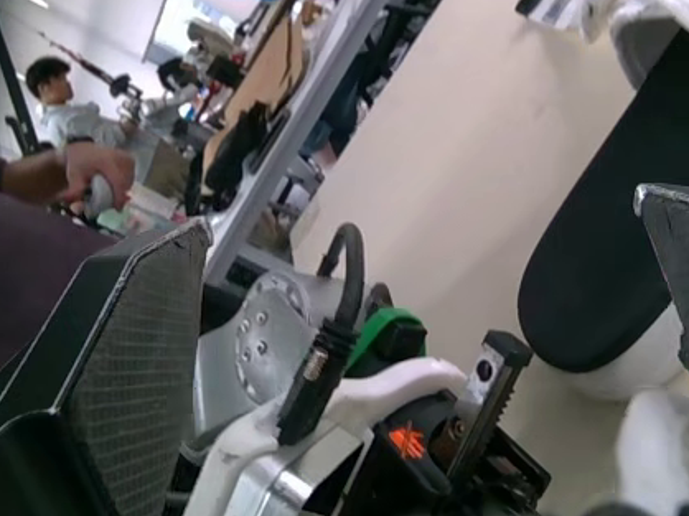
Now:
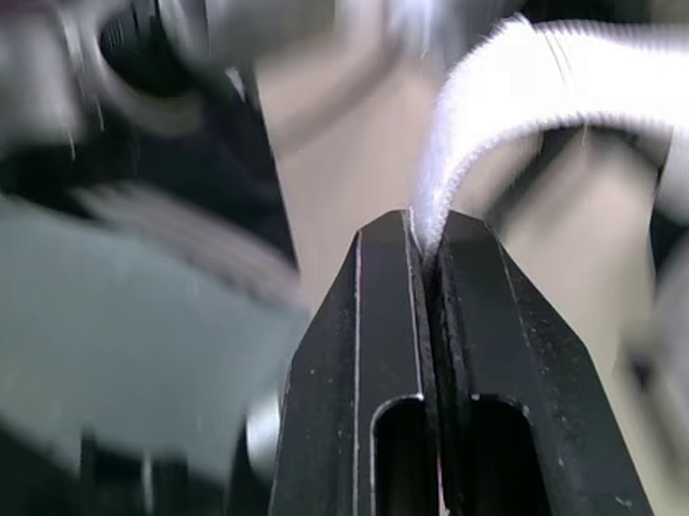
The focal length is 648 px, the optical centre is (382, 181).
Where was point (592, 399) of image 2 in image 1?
on the gripper
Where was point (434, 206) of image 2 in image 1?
moved
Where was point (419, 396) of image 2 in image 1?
on the gripper
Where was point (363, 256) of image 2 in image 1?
on the gripper
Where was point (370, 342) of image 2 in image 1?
on the gripper
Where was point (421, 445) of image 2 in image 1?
on the gripper
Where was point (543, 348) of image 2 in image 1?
on the gripper
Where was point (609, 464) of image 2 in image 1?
on the gripper
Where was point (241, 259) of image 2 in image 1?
out of view
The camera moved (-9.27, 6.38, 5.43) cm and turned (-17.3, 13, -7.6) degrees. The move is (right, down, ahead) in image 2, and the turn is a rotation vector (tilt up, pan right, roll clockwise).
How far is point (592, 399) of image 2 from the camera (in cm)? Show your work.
Match in image 1: it moves with the camera, so can't triangulate
Estimated depth: about 6.2 cm
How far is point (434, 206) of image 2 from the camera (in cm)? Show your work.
Match in image 1: it moved, so can't triangulate
Estimated depth: about 8.2 cm
